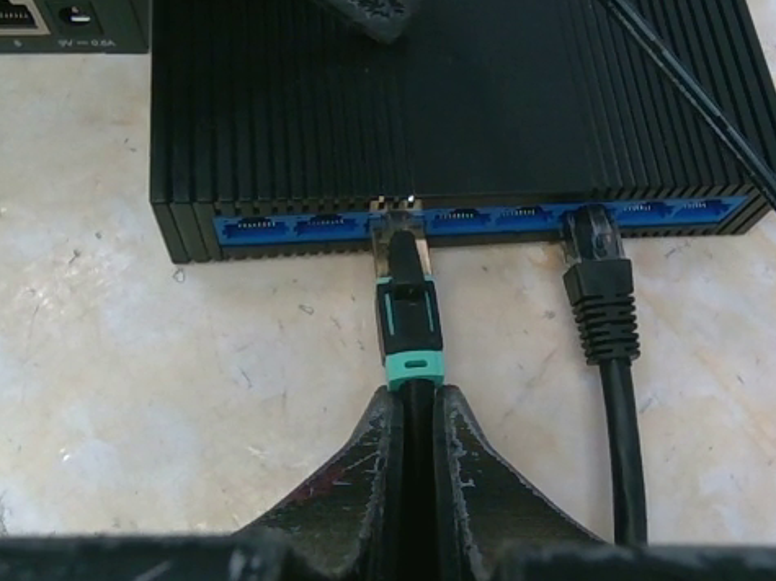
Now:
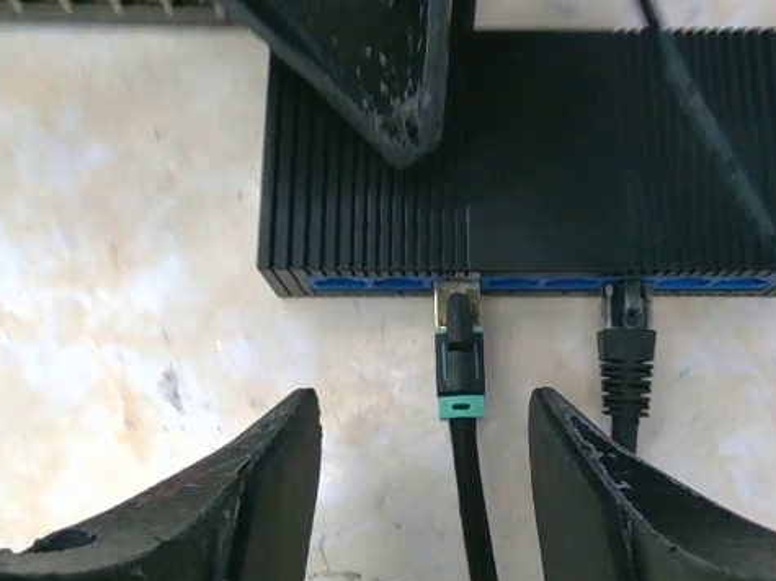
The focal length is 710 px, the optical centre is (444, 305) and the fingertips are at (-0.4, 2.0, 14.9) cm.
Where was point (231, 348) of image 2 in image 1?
[79, 453]
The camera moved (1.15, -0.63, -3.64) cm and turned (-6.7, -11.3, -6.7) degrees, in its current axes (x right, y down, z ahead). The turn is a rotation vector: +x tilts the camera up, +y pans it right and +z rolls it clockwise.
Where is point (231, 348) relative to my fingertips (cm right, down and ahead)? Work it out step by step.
Same point in image 1: (79, 453)
Lens distortion: small, but the point shifts too little to triangulate reliably
Depth by eye ≈ 19.0 cm
Right of the camera = (x - centre x) × depth / focal length = (231 - 444) × 19.0 / 710 = -5.7 cm
Down from the camera = (y - centre y) × depth / focal length = (348 - 305) × 19.0 / 710 = 1.2 cm
Offset = (right, down, depth) - fingertips = (-5.7, 1.2, 19.0) - (-0.4, 2.0, 14.9) = (-5.3, -0.8, 4.1) cm
Between the fingers? no
